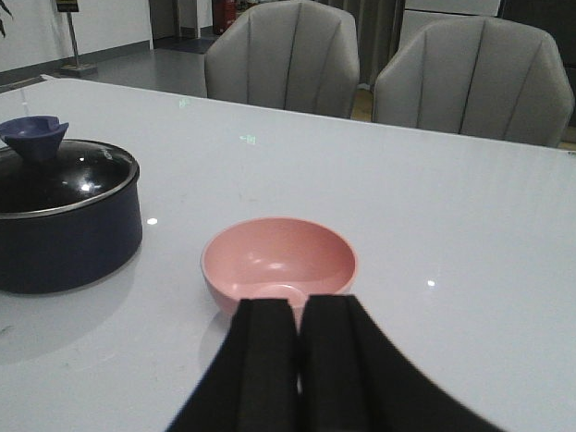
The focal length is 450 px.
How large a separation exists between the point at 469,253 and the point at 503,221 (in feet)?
0.344

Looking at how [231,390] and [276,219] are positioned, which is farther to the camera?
[276,219]

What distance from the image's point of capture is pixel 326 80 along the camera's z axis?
132.0cm

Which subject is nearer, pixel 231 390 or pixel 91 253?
pixel 231 390

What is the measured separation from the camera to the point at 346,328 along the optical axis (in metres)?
0.103

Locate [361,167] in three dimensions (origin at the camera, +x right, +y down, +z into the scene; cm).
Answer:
(11.5, -7.6, 71.8)

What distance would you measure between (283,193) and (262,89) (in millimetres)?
885

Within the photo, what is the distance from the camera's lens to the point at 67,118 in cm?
85.7

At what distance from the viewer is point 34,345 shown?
37.7cm

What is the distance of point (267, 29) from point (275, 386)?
1427mm

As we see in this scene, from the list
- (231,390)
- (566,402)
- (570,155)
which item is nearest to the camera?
(231,390)

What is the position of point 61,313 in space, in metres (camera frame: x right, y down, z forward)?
(-0.202, 0.086, 0.410)

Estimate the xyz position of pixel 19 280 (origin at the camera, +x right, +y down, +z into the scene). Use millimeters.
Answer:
(-242, 58, 415)

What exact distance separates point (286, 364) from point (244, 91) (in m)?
1.405

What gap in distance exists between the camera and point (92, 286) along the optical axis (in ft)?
1.453

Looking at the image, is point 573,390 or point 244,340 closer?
point 244,340

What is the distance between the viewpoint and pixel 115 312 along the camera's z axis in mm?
414

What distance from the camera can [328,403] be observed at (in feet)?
0.267

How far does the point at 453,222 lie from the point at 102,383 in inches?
17.15

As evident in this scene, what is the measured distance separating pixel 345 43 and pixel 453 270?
0.963 metres

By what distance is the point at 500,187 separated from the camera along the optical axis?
67.4 centimetres

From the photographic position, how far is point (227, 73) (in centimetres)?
137.7

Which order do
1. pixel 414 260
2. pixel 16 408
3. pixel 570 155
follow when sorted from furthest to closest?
pixel 570 155 → pixel 414 260 → pixel 16 408
